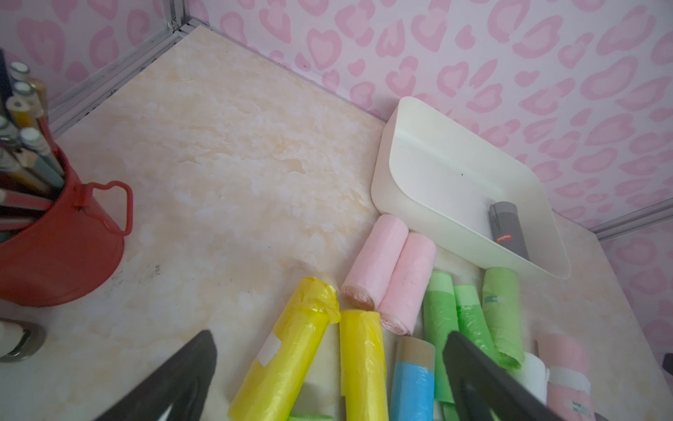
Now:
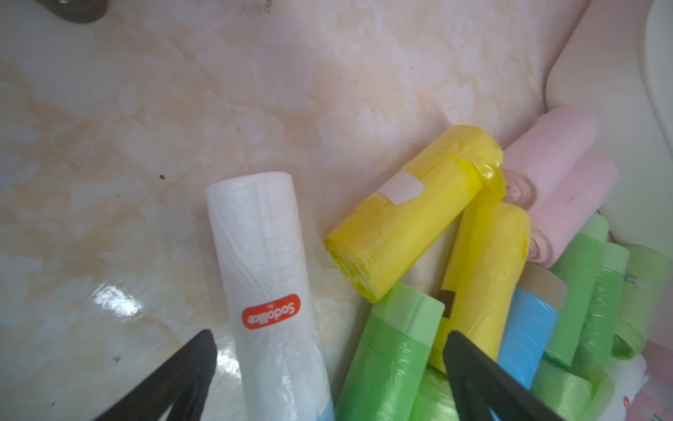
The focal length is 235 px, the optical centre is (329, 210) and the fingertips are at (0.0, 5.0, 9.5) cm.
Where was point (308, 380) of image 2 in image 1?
out of view
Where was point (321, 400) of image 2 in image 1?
out of view
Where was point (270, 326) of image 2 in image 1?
out of view
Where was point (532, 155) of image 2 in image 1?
[362, 268]
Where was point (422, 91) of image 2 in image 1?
[282, 256]
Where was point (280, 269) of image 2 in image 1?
out of view
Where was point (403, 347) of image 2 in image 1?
out of view
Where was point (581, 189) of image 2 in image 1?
[409, 268]
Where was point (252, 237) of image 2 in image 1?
out of view
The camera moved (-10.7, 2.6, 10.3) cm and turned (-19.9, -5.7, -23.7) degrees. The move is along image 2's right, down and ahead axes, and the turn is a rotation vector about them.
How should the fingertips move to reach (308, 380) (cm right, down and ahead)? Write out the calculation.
Same point in image 1: out of view, so can't triangulate
Depth ≈ 11.9 cm
Right of the camera ≈ -1.1 cm
Down from the camera ≈ 8.1 cm
Offset = (right, down, depth) - fingertips = (-1.1, 8.1, 11.9) - (0.0, 5.0, 9.5) = (-1.1, 3.1, 2.4) cm
Between the fingers? no
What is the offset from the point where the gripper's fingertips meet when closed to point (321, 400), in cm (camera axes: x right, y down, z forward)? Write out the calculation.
Same point in image 1: out of view, so can't triangulate
Depth ≈ 12.2 cm
Right of the camera ≈ -0.4 cm
Down from the camera ≈ 9.2 cm
Offset = (right, down, depth) - fingertips = (-0.4, 9.2, 12.2) - (0.0, 5.0, 9.5) = (-0.4, 4.2, 2.7) cm
Between the fingers? no
